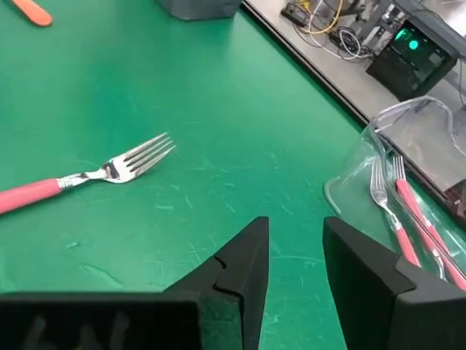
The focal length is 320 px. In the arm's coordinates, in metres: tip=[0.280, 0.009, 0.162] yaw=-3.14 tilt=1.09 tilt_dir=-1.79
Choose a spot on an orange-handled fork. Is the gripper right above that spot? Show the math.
Orange-handled fork: at (402, 186)
Going straight down, the gripper lands at: (192, 335)
Gap right in the image ~ 0.242 m
Gap up in the image ~ 0.197 m
Image right, in the arm's axes = (cos(yaw), sin(yaw)) = (cos(-3.14), sin(-3.14)) = (-1.000, -0.002)
Image up, in the arm's axes = (-sin(yaw), cos(yaw)) = (0.002, -1.000)
Move = gap right * image right + gap up * image up = 0.242 * (-1.000, -0.002) + 0.197 * (0.002, -1.000) = (-0.242, -0.197) m
Goal = tip + move = (0.280, 0.009) + (-0.242, -0.197) = (0.038, -0.188) m
Length of the move = sqrt((-0.242)**2 + (-0.197)**2) = 0.312 m
Lined up (within 0.02 m)? 0.312 >= 0.02, so no
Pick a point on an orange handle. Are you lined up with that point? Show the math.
Orange handle: at (44, 16)
Going straight down, the gripper lands at: (192, 335)
Gap right in the image ~ -0.217 m
Gap up in the image ~ 0.297 m
Image right, in the arm's axes = (cos(yaw), sin(yaw)) = (cos(-3.14), sin(-3.14)) = (-1.000, -0.002)
Image up, in the arm's axes = (-sin(yaw), cos(yaw)) = (0.002, -1.000)
Move = gap right * image right + gap up * image up = -0.217 * (-1.000, -0.002) + 0.297 * (0.002, -1.000) = (0.218, -0.297) m
Goal = tip + move = (0.280, 0.009) + (0.218, -0.297) = (0.498, -0.288) m
Length of the move = sqrt(0.218**2 + (-0.297)**2) = 0.368 m
Lined up (within 0.02 m)? 0.368 >= 0.02, so no
